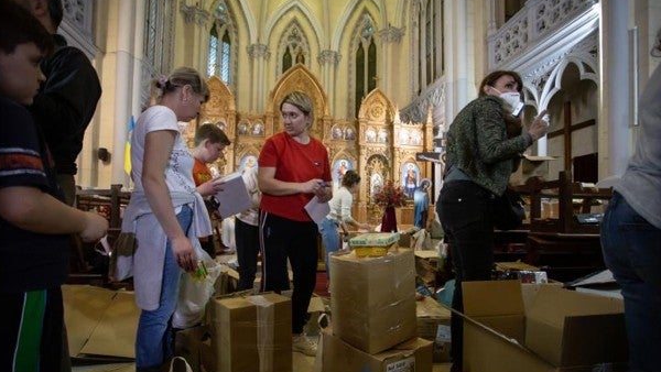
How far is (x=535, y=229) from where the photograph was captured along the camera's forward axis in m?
3.21

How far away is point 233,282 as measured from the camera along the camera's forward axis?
3.28m

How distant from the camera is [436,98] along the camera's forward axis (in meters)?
11.2

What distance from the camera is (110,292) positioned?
8.77ft

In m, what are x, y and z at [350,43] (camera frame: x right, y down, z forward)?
(0.76, -5.29, 15.58)

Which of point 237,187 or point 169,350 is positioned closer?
point 169,350

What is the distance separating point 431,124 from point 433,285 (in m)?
7.69

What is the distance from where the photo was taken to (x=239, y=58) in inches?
578

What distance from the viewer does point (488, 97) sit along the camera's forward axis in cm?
181

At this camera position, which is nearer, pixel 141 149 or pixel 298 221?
pixel 141 149

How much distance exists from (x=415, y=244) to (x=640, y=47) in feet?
10.9

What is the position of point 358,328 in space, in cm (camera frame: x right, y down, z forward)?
(11, 54, 158)

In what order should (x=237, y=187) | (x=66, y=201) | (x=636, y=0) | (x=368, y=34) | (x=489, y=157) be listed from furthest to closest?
(x=368, y=34)
(x=636, y=0)
(x=237, y=187)
(x=489, y=157)
(x=66, y=201)

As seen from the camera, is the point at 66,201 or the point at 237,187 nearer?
the point at 66,201

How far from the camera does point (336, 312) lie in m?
1.72

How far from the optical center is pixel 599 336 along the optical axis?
1.28 metres

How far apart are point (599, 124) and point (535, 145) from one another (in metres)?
2.33

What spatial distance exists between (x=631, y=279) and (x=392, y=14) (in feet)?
49.2

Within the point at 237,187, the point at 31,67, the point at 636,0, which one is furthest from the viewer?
the point at 636,0

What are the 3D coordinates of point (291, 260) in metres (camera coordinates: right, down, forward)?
(-0.21, 0.41, 2.31)

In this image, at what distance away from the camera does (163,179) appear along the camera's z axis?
1442 millimetres

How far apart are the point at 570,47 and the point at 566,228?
14.4 feet

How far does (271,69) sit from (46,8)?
14312mm
